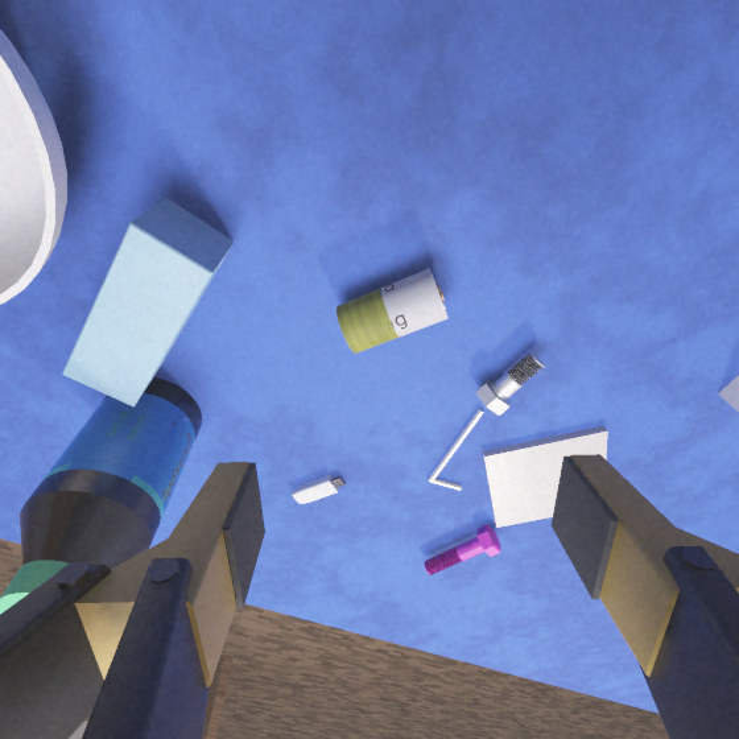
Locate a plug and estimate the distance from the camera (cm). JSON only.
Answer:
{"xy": [317, 488], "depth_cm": 30.0}

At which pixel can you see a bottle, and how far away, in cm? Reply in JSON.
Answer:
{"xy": [107, 487], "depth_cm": 18.9}

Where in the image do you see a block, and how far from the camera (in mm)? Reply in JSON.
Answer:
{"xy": [145, 300], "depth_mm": 181}

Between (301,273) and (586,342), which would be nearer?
(301,273)

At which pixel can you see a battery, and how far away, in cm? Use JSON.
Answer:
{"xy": [392, 312], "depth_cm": 20.5}

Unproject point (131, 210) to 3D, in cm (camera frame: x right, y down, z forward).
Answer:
(-10.9, -7.3, 19.9)

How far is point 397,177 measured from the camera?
0.640 feet

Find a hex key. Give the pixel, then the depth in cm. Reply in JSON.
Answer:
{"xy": [451, 451], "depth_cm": 28.9}

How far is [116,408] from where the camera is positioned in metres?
0.227

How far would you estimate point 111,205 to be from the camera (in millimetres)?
198

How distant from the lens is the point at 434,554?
0.360 m

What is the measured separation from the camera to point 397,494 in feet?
1.037

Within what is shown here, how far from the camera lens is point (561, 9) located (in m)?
0.164

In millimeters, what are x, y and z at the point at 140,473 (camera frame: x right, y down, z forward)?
(-107, 48, 204)

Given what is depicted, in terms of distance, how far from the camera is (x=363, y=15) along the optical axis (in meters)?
0.163

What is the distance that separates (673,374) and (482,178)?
0.172m

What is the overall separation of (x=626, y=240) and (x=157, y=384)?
259mm

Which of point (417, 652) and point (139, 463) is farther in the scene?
point (417, 652)

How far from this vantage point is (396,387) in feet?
0.857

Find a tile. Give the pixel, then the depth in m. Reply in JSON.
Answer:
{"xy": [535, 474], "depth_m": 0.301}

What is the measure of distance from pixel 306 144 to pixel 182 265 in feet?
0.242

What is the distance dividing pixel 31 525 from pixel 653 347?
0.321 m

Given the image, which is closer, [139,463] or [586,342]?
[139,463]
